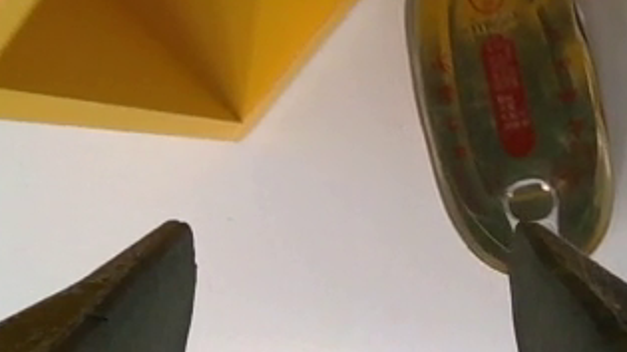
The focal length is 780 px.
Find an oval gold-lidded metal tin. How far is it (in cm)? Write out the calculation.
Location: (500, 58)
Endpoints: (418, 109), (593, 71)
Span in pixels = sqrt((593 - 418)^2 + (109 - 71)^2) = 179 px
True span ≈ 7.1 cm
Distance = focal length * true span / span in pixels = 780 * 7.1 / 179 = 30.9 cm
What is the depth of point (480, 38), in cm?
31.7
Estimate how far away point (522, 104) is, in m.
0.31
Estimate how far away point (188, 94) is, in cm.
35.8
